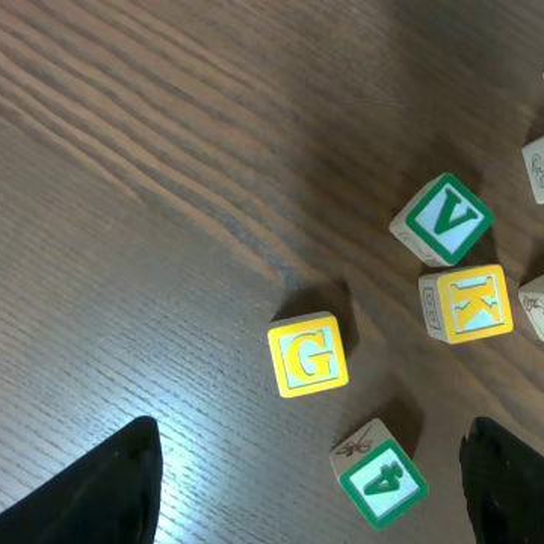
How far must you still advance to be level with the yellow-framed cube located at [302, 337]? 10.4 centimeters
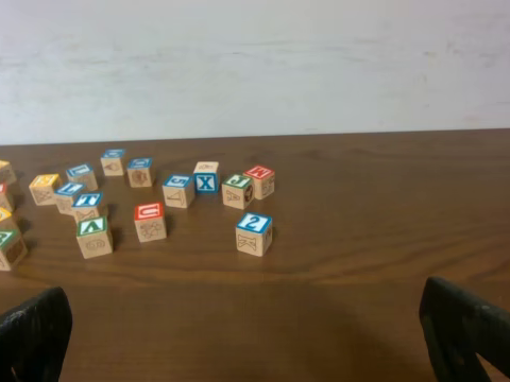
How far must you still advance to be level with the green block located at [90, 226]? 23.7 centimeters
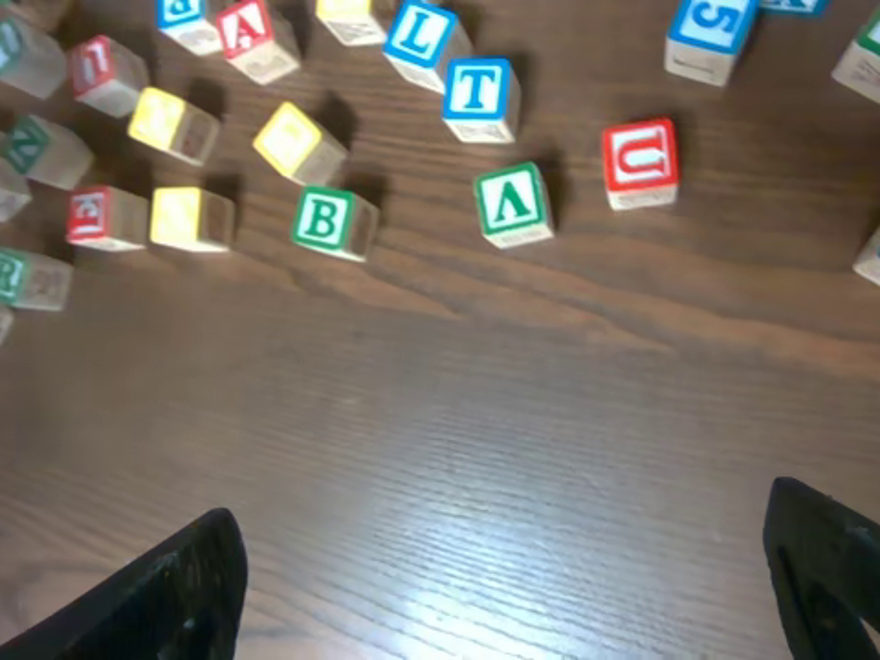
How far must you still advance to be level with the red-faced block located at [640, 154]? 19.3 centimeters
